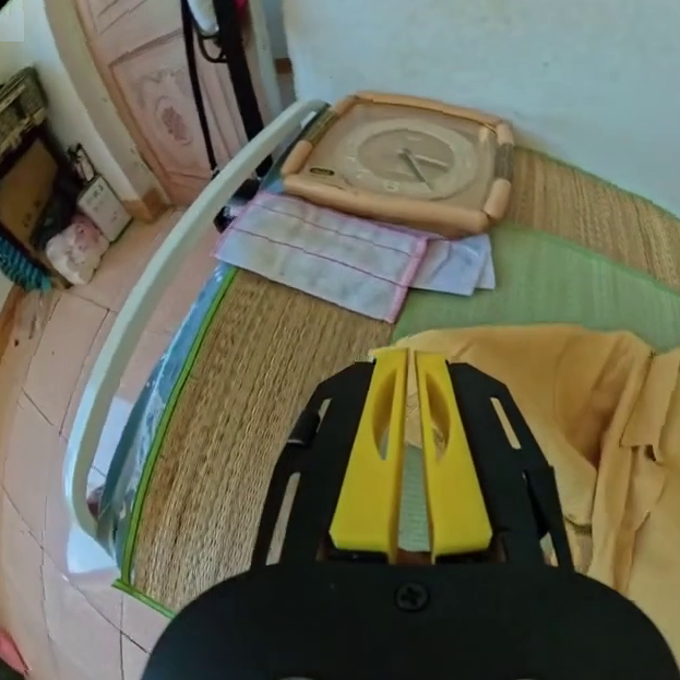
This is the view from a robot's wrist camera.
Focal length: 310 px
Operator: How far would I have to move to get from pixel 376,306 to pixel 496,504 in a straight line (m)? Just the number.
Robot: 0.370
Operator: Which is closer to the camera if you compare pixel 454,195 and pixel 624,527?
Robot: pixel 624,527
Operator: Find the distance between pixel 623,303 and the camera. Report lengths in m. Just the number.
Robot: 0.370
Operator: depth of pixel 188,549
Report lengths in m. Just the number.
Robot: 0.330
Operator: How much distance separates the camera from pixel 655,511 (m)? Just the number.
Robot: 0.227
Operator: Estimate the distance between the camera and pixel 496,504. Report lengths in m. Just the number.
Robot: 0.059
Operator: What depth does the camera see pixel 376,306 at (m)? Just the number.
Robot: 0.419
